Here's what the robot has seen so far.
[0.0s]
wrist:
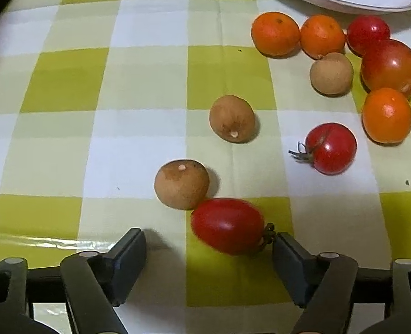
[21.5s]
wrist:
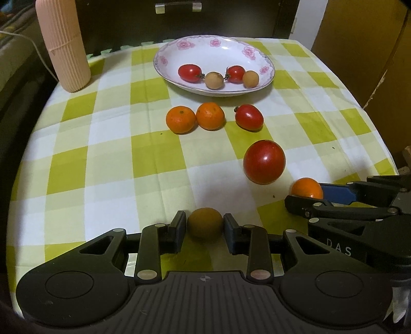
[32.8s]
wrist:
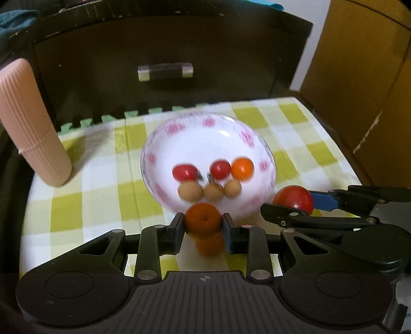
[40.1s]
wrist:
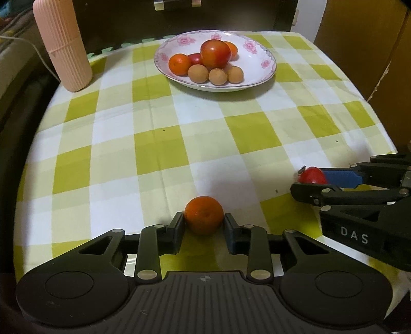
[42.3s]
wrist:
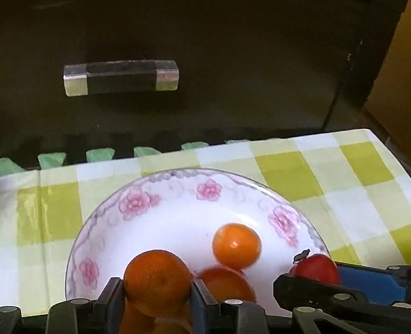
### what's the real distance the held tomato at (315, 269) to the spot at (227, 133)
201 mm.

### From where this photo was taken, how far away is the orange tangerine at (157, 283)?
133 mm.

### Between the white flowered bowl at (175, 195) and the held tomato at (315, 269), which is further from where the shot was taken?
The white flowered bowl.

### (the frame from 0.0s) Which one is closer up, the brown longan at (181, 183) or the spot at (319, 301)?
The spot at (319, 301).

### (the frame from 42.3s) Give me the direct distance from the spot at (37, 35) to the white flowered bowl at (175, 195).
162 mm.

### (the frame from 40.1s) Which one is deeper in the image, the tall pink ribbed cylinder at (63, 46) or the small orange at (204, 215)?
The tall pink ribbed cylinder.

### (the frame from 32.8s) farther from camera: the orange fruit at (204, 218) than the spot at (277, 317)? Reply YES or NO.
YES.

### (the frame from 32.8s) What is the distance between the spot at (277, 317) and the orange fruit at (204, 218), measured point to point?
104 mm.

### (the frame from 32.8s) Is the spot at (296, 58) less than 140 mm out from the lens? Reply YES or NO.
NO.

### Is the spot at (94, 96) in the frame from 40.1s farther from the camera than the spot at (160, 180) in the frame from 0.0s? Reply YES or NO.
YES.

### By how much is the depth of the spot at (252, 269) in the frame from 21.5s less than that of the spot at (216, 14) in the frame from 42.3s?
179 mm.

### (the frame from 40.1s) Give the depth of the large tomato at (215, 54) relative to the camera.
209 mm.

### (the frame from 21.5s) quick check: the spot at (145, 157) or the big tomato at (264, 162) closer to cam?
The big tomato at (264, 162).

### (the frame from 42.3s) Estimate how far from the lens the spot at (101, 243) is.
209 mm.

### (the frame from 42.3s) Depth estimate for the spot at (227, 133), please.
331 mm.

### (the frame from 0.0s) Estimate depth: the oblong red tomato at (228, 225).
149 mm.

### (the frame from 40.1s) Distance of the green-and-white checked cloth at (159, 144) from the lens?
205 mm.

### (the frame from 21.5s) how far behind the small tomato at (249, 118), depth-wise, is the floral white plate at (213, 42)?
81 mm.

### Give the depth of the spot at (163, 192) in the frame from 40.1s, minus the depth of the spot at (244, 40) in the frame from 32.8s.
-85 mm.

